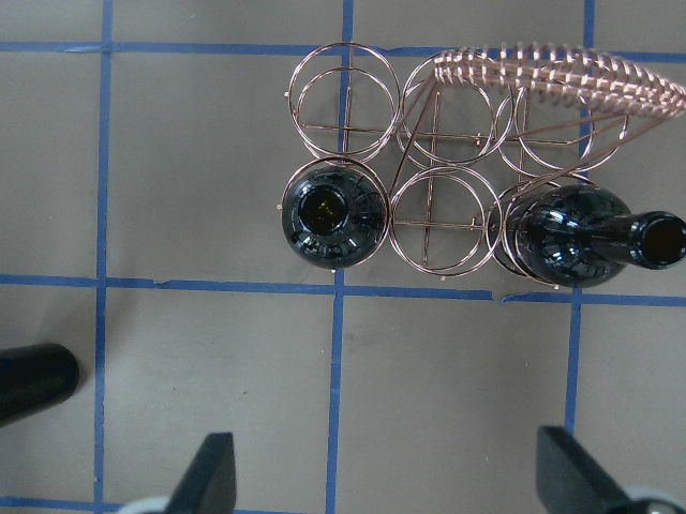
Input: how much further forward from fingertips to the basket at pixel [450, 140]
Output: The basket at pixel [450, 140]: 34.5 cm.
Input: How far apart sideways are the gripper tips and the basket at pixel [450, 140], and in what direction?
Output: Something like 9.1 cm to the right.
